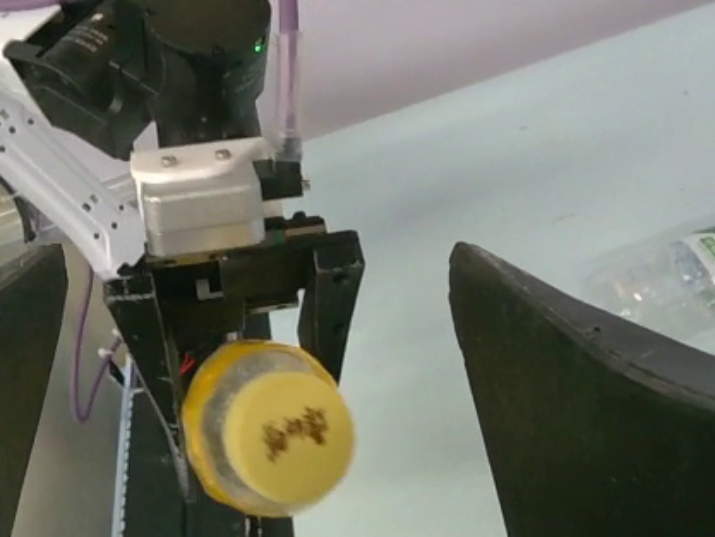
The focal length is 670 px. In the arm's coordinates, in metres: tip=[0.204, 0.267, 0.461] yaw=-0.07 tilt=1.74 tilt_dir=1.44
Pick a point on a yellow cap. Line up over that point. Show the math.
Yellow cap: pixel (290, 422)
Spot straight below the gripper: (308, 359)
Gap right in the image ≈ -0.005 m
Gap up in the image ≈ -0.017 m
Image right, in the arm's axes = (cos(yaw), sin(yaw)) = (cos(-0.07), sin(-0.07)) = (0.998, -0.070)
Image up, in the arm's axes = (-sin(yaw), cos(yaw)) = (0.070, 0.998)
Move = gap right × image right + gap up × image up = -0.005 × (0.998, -0.070) + (-0.017) × (0.070, 0.998) = (-0.006, -0.017) m
Goal = tip + move = (0.204, 0.267) + (-0.006, -0.017) = (0.198, 0.250) m
Length of the move = √((-0.006)² + (-0.017)²) = 0.018 m
Lined up already (within 0.02 m)? 0.018 < 0.02, so yes
